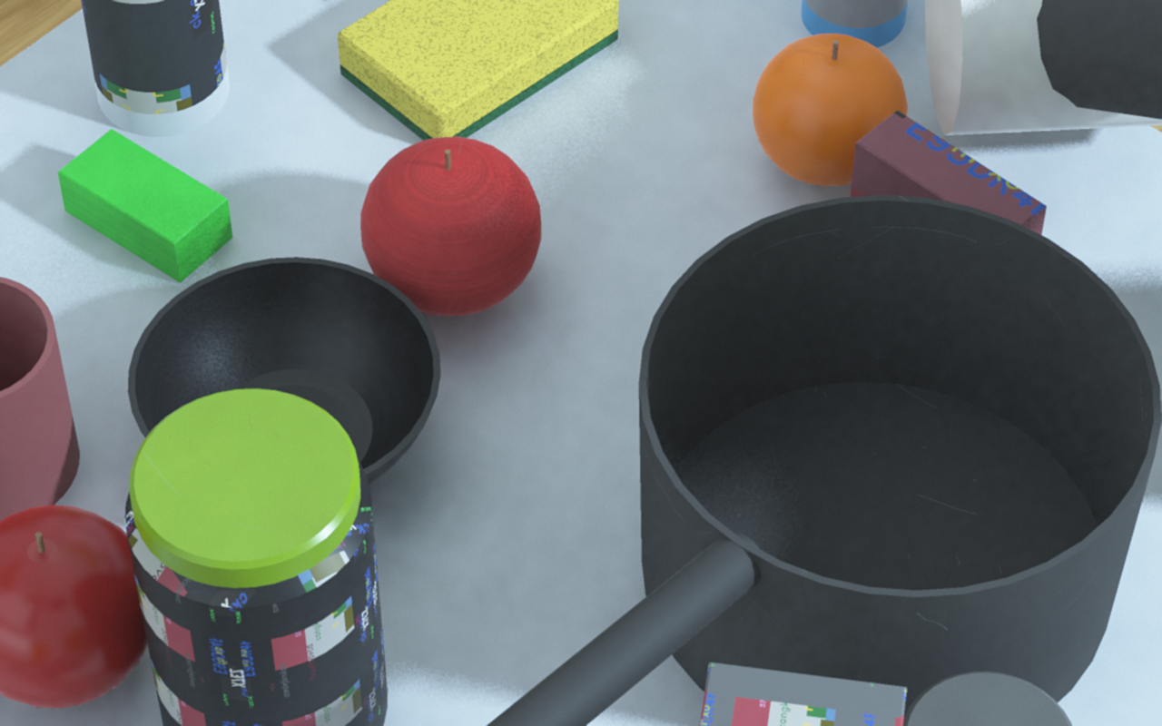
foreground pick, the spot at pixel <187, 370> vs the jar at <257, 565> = the jar at <257, 565>
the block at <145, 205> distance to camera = 4.4 feet
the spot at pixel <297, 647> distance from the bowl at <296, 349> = 0.8 feet
